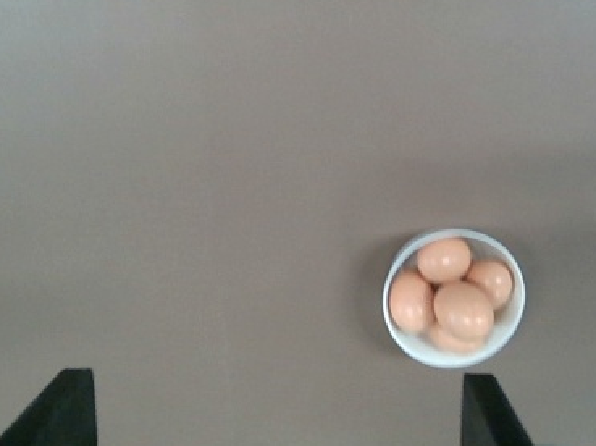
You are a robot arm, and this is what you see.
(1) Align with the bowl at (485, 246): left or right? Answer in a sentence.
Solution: Horizontally, the bowl at (485, 246) is offset from the gripper to the right.
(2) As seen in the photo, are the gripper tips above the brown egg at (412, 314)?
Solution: No.
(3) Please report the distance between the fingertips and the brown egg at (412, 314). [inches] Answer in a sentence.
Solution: The gap from the gripper tips to the brown egg at (412, 314) is around 14 in.
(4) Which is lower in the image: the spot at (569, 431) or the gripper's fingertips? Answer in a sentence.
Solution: In the image, the spot at (569, 431) appears lower than the gripper's fingertips.
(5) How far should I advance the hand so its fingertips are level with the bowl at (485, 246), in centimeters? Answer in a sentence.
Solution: Moving straight along its axis, the tool tip reaches the level of the bowl at (485, 246) after 36 cm.
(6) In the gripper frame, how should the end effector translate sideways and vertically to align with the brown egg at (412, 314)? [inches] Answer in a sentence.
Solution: Aligning the claw with the brown egg at (412, 314) in gripper coordinates takes 3 in right and 4 in down.
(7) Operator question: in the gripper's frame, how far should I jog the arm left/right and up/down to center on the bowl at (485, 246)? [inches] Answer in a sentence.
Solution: The in-plane displacement from the gripper axis to the bowl at (485, 246) amounts to 6 in right and 2 in down.
